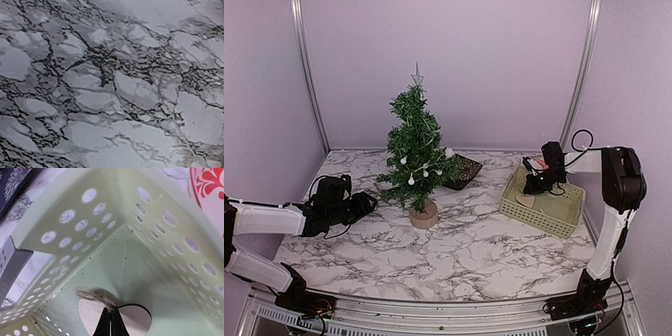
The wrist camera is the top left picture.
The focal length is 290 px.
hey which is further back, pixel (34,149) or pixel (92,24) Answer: pixel (92,24)
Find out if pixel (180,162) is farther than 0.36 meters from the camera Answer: No.
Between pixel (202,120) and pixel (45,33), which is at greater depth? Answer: pixel (202,120)
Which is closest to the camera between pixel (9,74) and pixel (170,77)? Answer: pixel (9,74)
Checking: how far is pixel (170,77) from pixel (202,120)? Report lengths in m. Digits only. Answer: 0.046
